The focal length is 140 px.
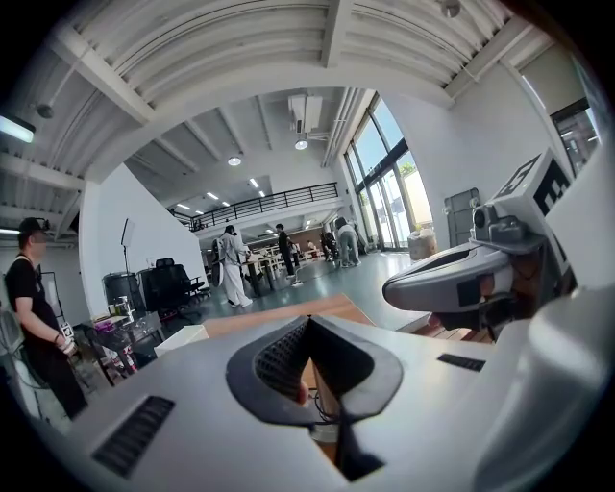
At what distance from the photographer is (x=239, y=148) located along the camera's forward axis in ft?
18.02

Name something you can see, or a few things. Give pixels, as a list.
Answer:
- tall windows (384,187)

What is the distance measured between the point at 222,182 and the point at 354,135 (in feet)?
19.99

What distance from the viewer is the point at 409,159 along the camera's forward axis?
2.77 metres

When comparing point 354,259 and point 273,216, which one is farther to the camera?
point 273,216

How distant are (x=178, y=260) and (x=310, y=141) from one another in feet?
23.53

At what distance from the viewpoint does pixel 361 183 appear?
511.2 cm

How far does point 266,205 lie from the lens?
20.717 feet

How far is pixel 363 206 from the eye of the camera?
218.55 inches

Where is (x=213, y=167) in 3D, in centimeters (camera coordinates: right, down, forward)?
(-450.3, -370.4, 586.8)

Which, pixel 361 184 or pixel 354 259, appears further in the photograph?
pixel 361 184

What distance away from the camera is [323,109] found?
3.88m

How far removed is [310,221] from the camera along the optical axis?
6642 millimetres

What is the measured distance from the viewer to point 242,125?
4.37 meters

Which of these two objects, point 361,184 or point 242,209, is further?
point 242,209

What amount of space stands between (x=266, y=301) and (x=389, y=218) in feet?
13.63

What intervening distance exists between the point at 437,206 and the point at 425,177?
0.61 meters

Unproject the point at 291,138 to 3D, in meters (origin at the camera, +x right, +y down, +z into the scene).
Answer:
(-0.669, -4.703, 5.645)
